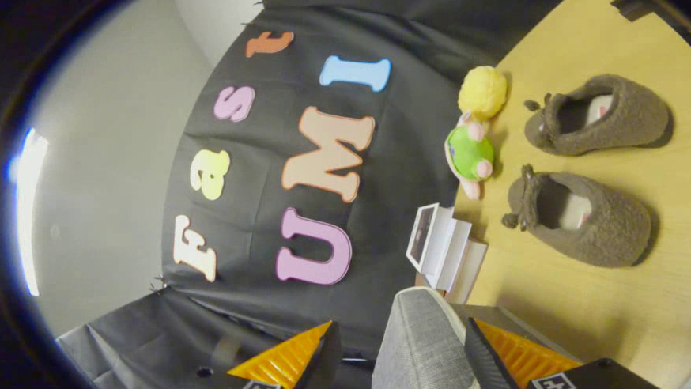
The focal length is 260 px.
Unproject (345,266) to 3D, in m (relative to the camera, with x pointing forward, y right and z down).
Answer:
(0.997, -0.006, 0.327)

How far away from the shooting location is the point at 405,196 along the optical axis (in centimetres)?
96.0

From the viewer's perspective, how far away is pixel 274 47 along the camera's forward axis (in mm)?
1095

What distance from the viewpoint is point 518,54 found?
1.607 ft

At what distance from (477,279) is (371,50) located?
108.7cm

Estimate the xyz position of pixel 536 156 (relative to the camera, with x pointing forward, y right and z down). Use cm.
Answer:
(35.0, 31.6, -8.7)

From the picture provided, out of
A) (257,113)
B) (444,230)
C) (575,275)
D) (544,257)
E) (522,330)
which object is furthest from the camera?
(257,113)

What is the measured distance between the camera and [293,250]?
1.045 m

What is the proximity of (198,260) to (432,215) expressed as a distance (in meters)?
1.195

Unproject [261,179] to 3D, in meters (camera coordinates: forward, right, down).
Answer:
(1.080, -0.365, -0.078)

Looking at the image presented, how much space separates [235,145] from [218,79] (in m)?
0.514

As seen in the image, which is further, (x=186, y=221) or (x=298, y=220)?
(x=186, y=221)

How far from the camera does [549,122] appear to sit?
0.210 meters

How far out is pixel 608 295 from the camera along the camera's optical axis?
126 millimetres

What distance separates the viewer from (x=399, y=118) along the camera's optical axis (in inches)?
38.05

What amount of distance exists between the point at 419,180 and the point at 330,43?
859mm

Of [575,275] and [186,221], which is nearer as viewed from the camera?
[575,275]

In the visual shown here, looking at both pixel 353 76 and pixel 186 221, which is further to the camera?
pixel 186 221

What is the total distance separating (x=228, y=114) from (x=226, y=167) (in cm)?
30.3

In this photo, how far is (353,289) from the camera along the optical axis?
0.982 meters

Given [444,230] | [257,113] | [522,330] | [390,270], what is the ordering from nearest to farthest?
1. [522,330]
2. [444,230]
3. [390,270]
4. [257,113]

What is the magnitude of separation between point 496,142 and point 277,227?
2.895 ft

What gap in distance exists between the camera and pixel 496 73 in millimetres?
515
